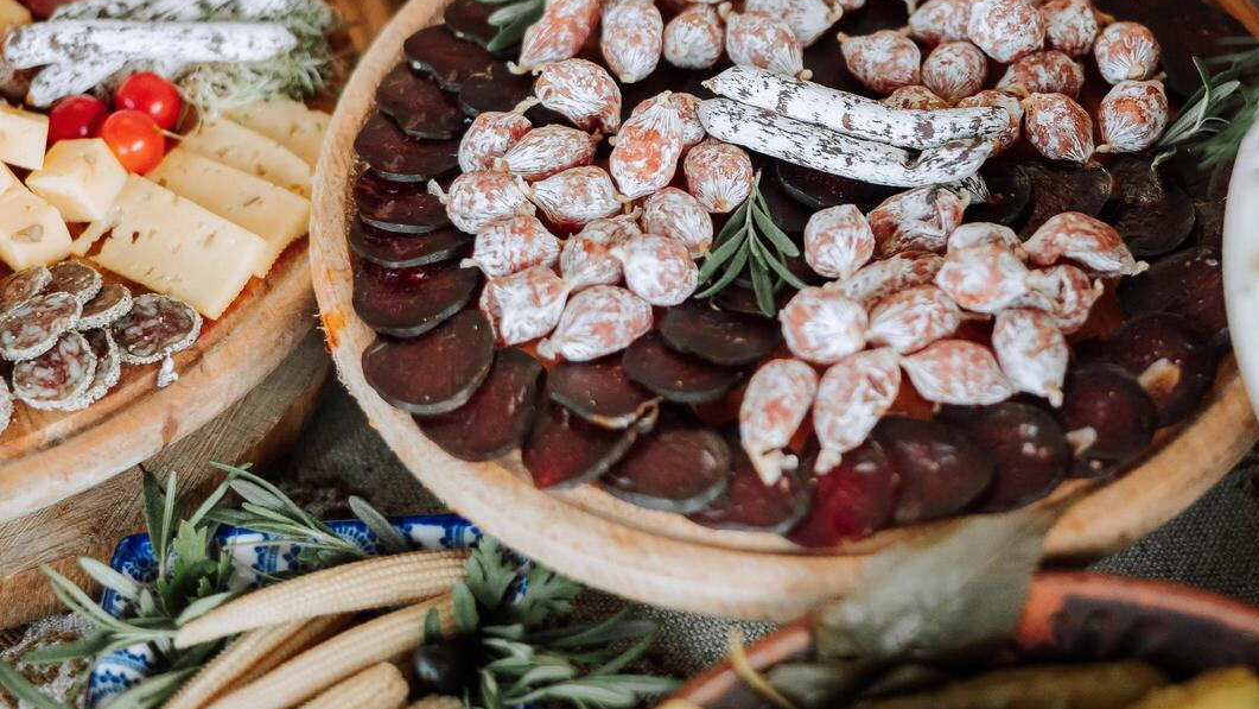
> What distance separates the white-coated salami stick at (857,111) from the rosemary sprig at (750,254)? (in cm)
roughly 7.3 cm
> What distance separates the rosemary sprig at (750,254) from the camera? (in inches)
roughly 31.1 in
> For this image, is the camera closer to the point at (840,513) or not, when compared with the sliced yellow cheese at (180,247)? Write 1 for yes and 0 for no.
1
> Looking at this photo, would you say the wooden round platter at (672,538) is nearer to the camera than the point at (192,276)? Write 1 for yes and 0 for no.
1
